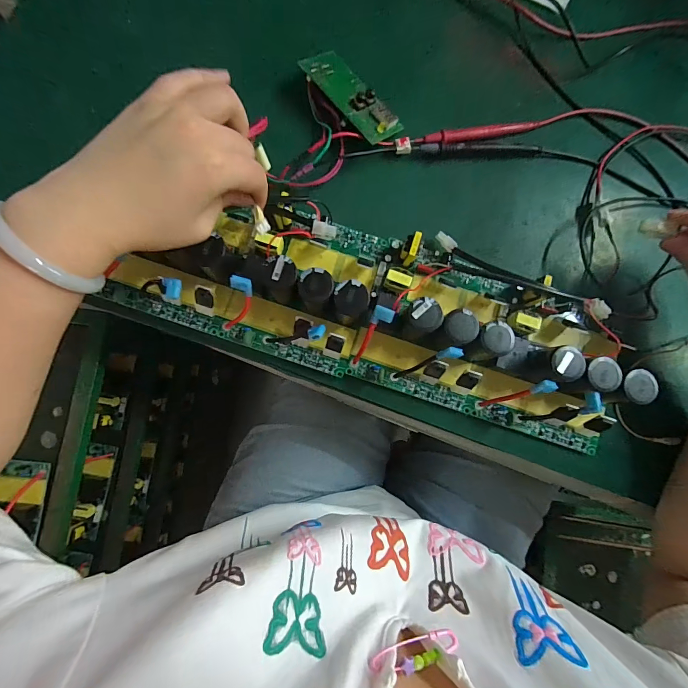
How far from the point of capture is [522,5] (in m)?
0.37

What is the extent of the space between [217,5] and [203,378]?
774 millimetres

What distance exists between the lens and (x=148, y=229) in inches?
8.72

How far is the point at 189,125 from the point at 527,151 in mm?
317

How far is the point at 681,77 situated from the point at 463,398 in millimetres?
423

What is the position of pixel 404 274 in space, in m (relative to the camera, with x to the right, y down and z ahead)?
(0.054, -0.063, 0.328)

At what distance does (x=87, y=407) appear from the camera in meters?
0.44

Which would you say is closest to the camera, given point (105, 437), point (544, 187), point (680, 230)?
point (680, 230)

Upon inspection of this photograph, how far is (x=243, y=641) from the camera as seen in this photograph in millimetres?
186

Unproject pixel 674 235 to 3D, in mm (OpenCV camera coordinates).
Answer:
(265, -87, 291)

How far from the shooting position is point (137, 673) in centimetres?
15.3

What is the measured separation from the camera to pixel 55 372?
17.25 inches

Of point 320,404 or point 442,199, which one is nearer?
point 442,199

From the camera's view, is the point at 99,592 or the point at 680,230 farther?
the point at 680,230

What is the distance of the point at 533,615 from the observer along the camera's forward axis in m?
0.24

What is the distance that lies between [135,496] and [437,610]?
2.072 feet

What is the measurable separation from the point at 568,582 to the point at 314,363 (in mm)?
573

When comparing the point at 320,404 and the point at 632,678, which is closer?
the point at 632,678

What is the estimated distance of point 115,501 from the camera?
556 mm

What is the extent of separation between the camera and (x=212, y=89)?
0.23 metres

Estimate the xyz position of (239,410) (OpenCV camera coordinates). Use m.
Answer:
(-0.292, 0.187, 1.016)

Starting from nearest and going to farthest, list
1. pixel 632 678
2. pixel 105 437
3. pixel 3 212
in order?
pixel 3 212, pixel 632 678, pixel 105 437

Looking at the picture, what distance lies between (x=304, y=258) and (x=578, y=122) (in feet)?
1.03
